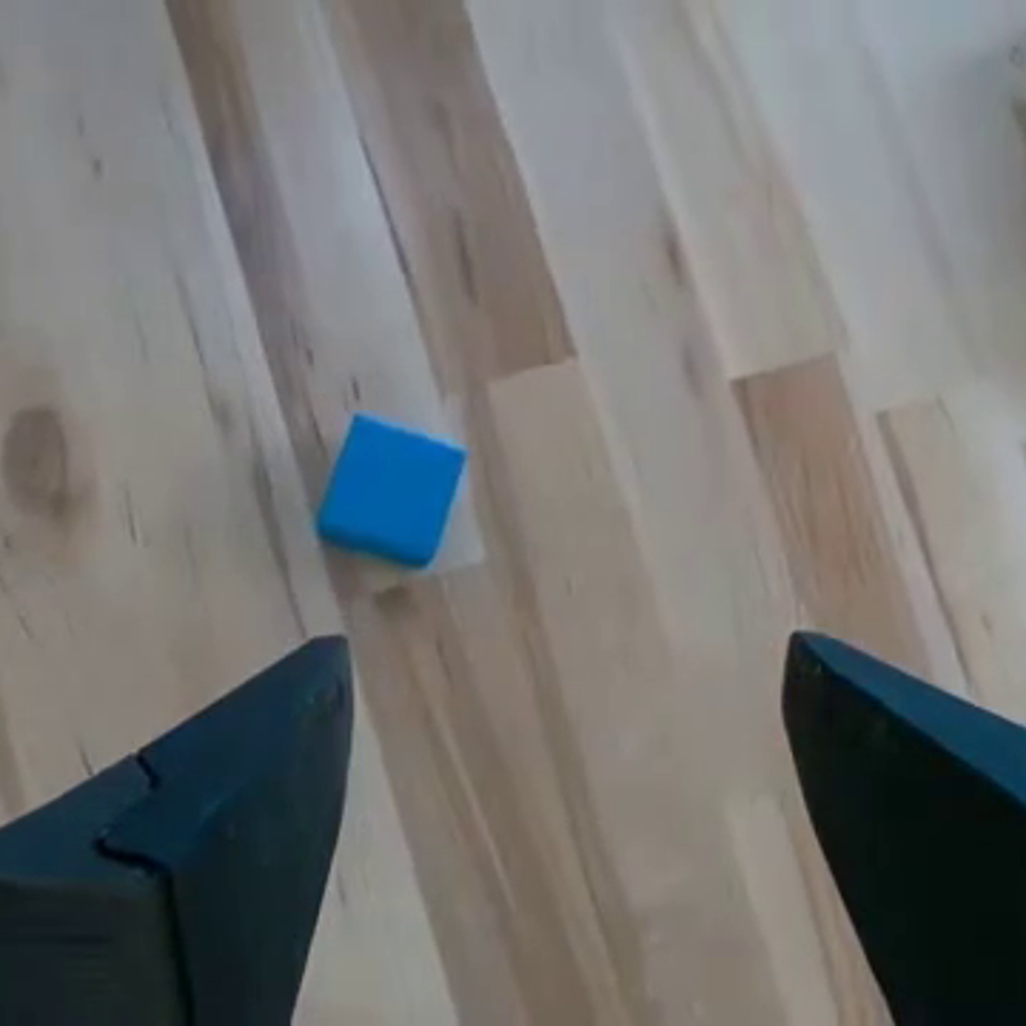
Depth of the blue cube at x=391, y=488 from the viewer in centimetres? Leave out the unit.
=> 23.3
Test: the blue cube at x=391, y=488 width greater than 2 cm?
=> Yep.
